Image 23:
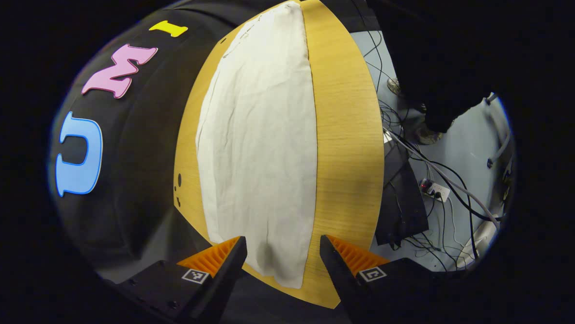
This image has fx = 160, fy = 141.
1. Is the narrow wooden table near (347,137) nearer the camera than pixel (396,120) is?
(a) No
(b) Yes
b
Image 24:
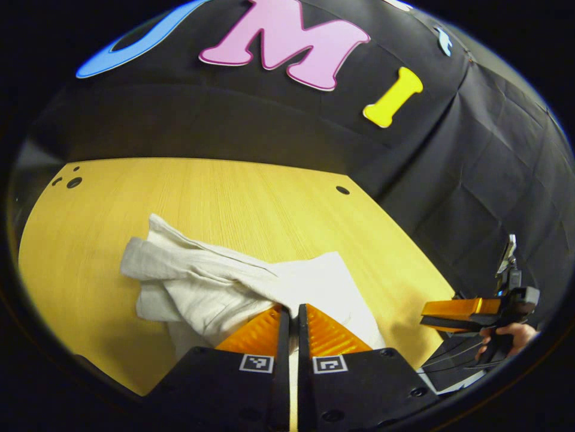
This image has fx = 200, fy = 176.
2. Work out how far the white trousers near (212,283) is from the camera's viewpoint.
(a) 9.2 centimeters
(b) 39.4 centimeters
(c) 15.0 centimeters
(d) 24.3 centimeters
c
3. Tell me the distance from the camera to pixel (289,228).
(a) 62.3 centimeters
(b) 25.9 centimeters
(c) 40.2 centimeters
c
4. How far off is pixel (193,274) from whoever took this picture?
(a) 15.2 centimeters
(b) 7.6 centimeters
a
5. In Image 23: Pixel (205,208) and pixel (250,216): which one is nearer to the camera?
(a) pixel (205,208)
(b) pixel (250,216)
b
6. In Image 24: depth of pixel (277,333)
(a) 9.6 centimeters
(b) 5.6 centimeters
a
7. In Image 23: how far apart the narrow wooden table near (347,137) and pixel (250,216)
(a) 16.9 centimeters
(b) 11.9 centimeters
a
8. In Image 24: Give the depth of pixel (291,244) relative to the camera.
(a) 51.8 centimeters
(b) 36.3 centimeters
b
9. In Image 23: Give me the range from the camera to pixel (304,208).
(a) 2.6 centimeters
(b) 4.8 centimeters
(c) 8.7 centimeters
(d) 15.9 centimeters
d
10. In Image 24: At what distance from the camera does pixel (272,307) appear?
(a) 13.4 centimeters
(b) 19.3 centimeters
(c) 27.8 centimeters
a
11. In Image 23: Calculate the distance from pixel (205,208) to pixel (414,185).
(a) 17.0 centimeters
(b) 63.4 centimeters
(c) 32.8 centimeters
b
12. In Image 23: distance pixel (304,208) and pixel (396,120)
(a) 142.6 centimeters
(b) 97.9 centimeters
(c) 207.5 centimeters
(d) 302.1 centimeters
b
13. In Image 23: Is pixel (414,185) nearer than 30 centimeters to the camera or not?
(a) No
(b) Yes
a
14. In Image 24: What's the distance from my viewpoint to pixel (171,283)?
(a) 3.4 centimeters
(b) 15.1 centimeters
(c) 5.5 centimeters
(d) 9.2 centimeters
b
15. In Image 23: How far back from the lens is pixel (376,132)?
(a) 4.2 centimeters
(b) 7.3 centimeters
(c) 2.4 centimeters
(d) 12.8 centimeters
d
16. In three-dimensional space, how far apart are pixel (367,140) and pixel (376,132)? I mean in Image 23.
1.3 centimeters.
